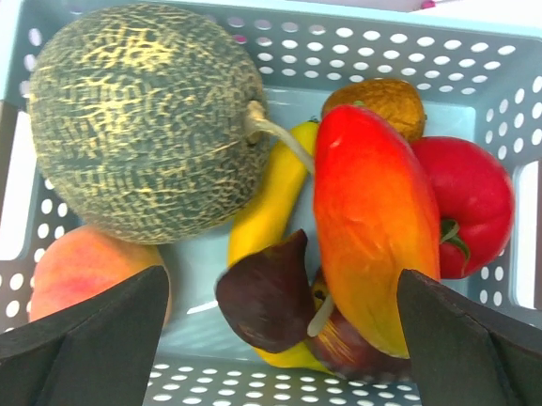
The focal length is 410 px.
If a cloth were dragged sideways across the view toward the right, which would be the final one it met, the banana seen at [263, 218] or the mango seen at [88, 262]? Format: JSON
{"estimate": "the banana"}
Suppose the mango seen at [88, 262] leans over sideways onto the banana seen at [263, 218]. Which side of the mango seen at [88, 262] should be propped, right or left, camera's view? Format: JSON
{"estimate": "right"}
